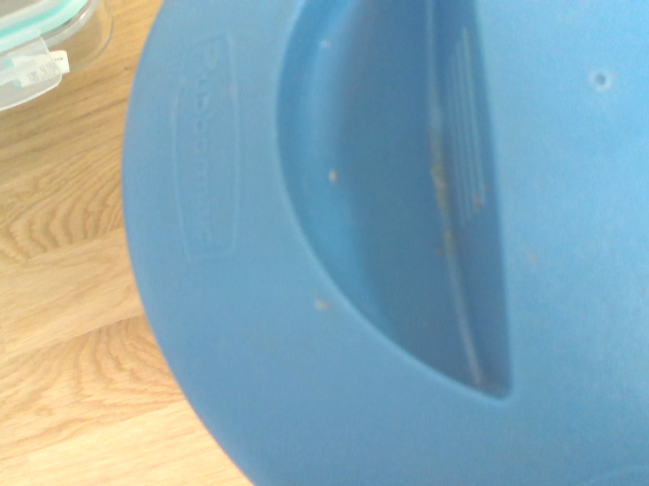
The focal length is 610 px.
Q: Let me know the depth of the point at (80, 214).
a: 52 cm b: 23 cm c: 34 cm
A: c
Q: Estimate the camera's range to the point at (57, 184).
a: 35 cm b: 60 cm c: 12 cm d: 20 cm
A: a
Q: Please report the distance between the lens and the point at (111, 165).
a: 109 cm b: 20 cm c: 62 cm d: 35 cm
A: d
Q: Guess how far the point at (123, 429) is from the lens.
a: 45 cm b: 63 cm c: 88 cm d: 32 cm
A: d
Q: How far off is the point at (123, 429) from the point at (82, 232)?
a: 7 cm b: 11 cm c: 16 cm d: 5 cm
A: b
